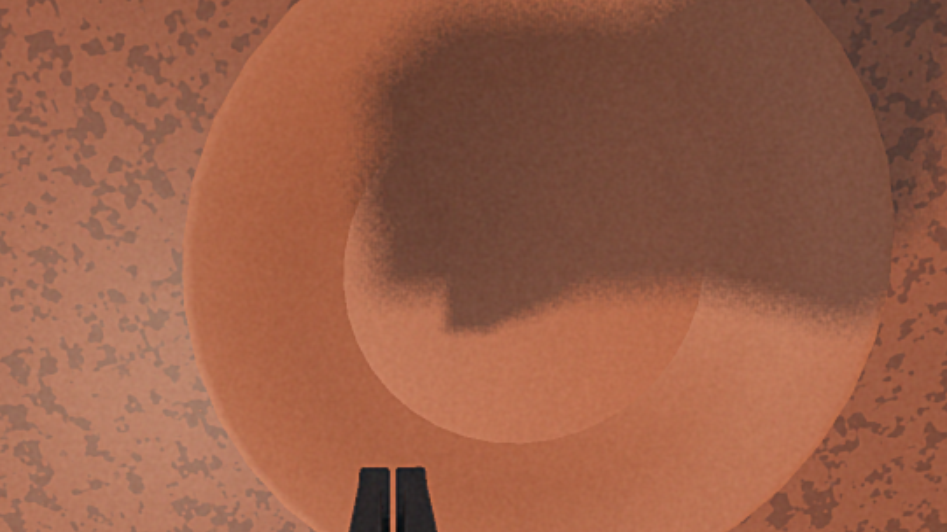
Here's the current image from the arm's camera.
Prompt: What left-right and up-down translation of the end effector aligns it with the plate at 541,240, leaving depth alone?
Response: 1.8 inches to the right / 1.6 inches up.

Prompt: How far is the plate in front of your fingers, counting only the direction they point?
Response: Approximately 2.8 inches.

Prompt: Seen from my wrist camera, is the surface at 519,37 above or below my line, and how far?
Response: 3.8 inches up.

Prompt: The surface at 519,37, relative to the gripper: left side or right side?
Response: Right.

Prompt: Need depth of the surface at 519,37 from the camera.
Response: Approximately 6.9 inches.

